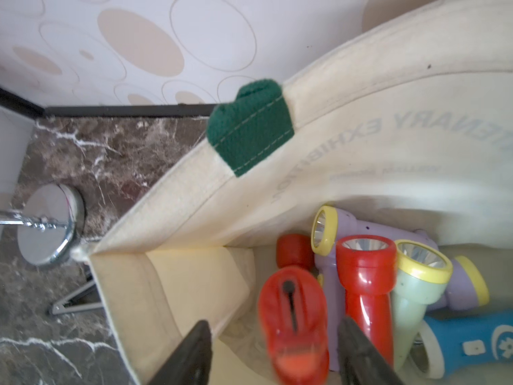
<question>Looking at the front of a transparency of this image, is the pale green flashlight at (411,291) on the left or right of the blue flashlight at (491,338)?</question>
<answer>left</answer>
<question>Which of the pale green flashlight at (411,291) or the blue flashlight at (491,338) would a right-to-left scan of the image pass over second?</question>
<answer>the pale green flashlight</answer>
